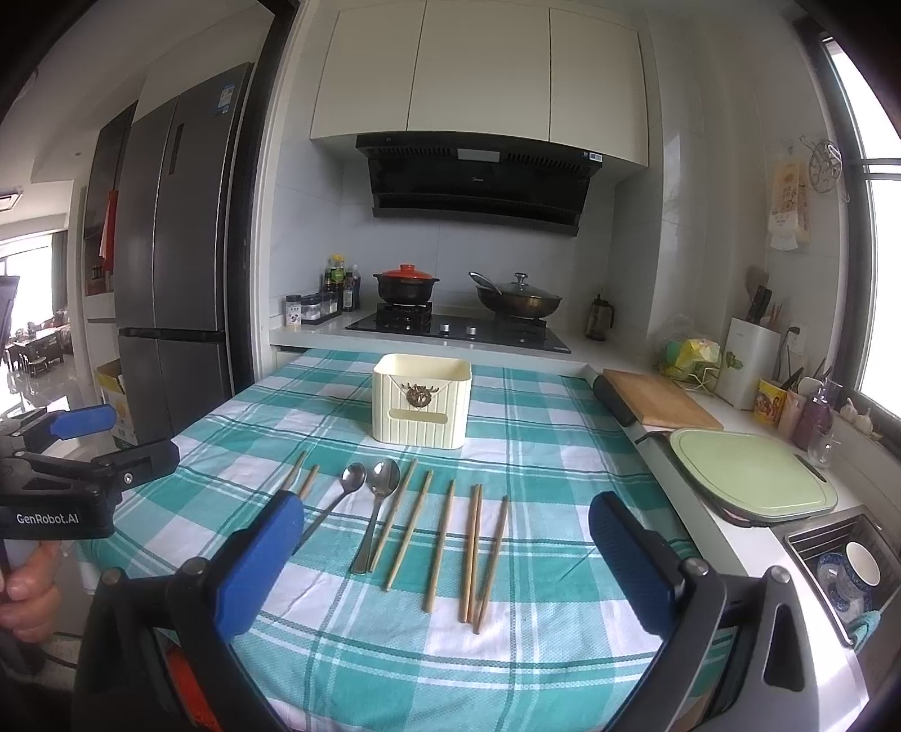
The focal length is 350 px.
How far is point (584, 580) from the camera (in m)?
0.325
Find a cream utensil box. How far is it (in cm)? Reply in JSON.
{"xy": [420, 394], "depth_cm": 54.8}
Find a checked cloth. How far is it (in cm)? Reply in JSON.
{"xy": [339, 651], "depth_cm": 22.7}
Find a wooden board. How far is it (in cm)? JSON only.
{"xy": [655, 400], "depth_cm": 66.2}
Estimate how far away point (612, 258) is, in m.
1.321
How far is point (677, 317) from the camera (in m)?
0.943
